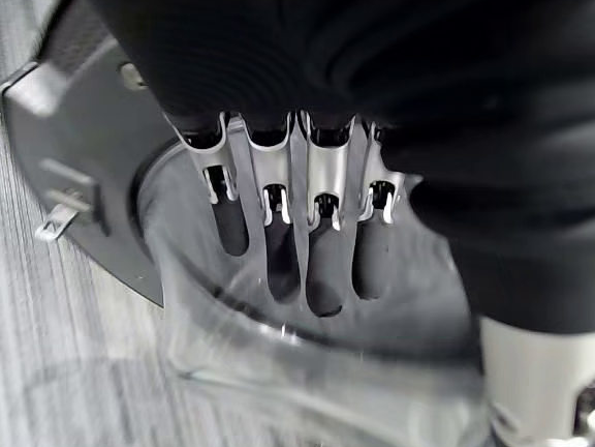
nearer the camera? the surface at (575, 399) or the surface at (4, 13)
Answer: The surface at (575, 399) is nearer the lens.
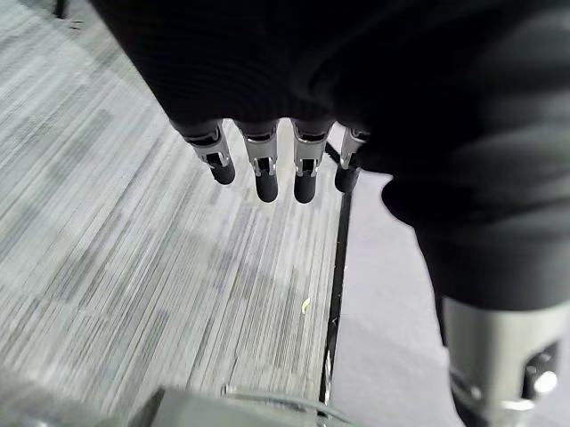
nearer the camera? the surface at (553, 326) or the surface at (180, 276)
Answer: The surface at (553, 326) is nearer the lens.
